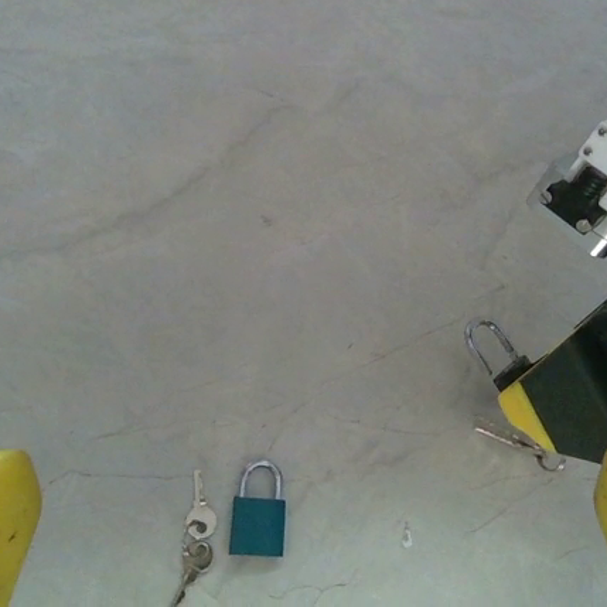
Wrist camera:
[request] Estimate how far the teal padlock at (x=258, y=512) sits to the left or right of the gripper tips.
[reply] Left: 2.5 cm
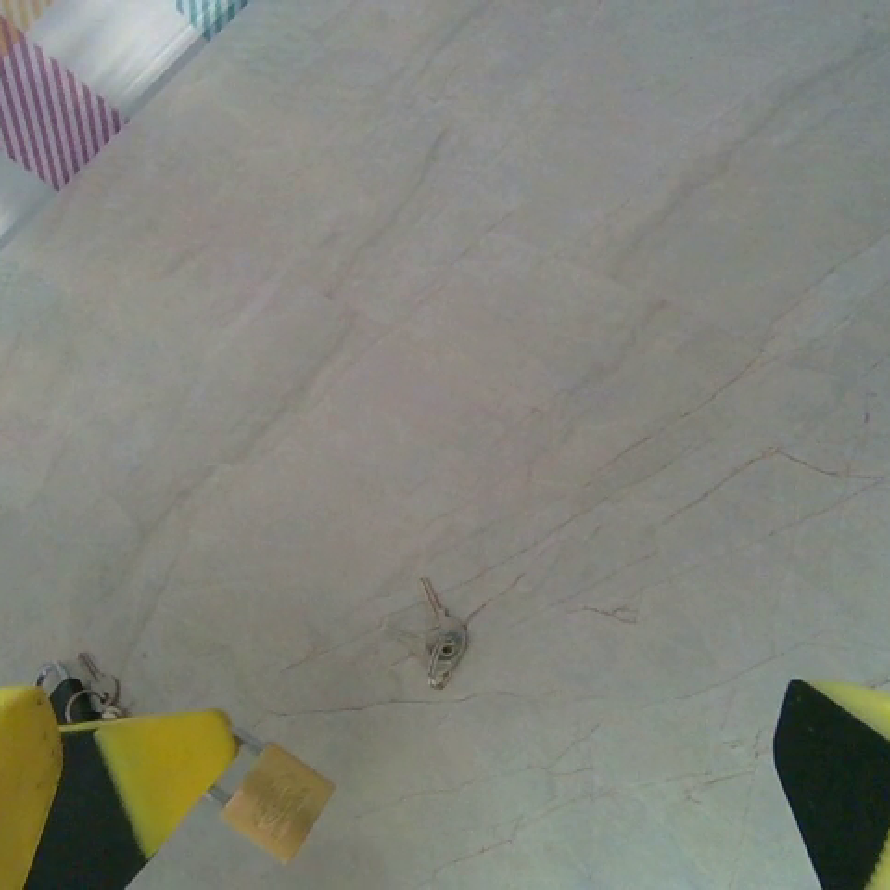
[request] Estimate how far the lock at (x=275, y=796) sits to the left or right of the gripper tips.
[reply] Left: 3.9 cm
